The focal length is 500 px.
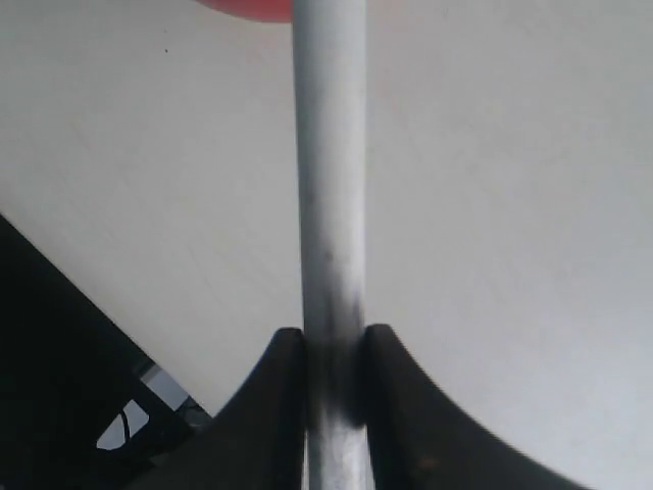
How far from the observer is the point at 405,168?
261 mm

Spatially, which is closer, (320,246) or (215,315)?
(320,246)

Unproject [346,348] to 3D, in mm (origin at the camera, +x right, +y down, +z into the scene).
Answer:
(5, 26, 107)

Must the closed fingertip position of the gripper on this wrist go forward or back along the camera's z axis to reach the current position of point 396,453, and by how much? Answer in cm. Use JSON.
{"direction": "back", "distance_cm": 4.7}

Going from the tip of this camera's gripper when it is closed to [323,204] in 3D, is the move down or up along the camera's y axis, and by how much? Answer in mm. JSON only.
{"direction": "up", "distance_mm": 38}

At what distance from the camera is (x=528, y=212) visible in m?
0.267

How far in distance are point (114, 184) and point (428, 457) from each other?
237 mm

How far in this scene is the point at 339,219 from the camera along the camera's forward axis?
0.335 feet

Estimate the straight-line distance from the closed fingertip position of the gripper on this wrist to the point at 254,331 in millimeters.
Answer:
169

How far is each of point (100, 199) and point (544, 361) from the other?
260mm

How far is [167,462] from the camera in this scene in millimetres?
68

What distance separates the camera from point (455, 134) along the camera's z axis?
25.7 cm

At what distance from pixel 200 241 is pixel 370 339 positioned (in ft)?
0.592

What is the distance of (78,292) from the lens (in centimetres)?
28.1

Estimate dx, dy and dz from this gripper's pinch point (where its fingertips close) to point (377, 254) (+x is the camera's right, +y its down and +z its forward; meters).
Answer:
(0.027, -0.019, 0.152)

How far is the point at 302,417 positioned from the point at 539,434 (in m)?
0.251

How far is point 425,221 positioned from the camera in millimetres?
268

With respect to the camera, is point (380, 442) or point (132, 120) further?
point (132, 120)

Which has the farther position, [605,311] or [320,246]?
[605,311]

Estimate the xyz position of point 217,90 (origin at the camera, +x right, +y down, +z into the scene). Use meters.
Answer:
(-0.053, -0.068, 0.252)

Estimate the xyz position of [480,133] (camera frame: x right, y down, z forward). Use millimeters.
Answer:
(79, -48, 257)

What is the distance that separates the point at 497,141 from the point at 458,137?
2.0cm

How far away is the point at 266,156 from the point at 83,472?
0.823ft

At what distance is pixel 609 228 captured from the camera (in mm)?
270

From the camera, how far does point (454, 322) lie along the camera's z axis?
28.2 centimetres
